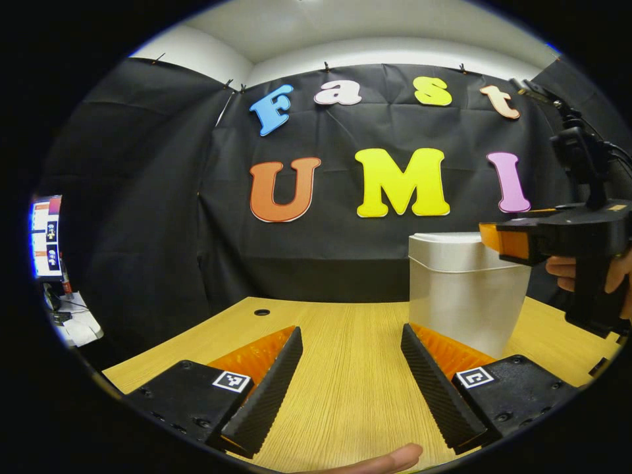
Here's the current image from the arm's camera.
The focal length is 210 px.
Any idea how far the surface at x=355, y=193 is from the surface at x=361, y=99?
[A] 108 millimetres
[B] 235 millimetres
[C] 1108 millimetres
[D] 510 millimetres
D

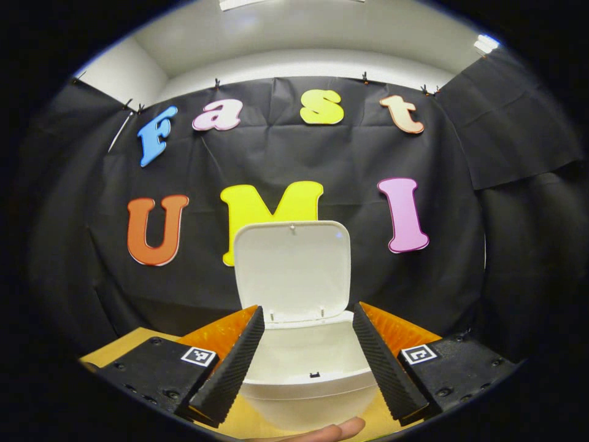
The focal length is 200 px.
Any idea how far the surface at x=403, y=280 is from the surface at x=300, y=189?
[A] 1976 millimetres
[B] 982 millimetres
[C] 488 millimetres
C

